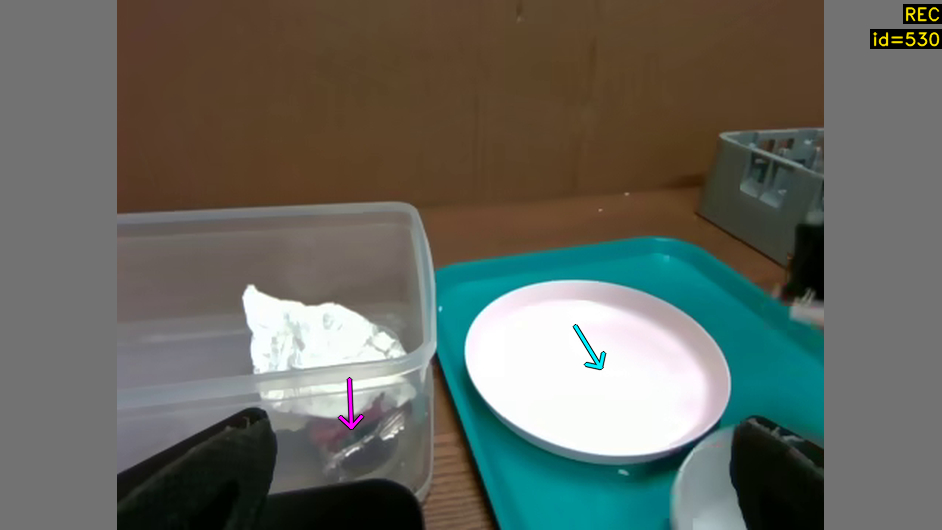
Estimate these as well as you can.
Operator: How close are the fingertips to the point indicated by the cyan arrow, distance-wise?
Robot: 276 mm
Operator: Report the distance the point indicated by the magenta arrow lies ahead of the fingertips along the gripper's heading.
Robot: 96 mm
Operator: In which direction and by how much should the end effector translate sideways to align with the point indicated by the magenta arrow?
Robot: left by 71 mm
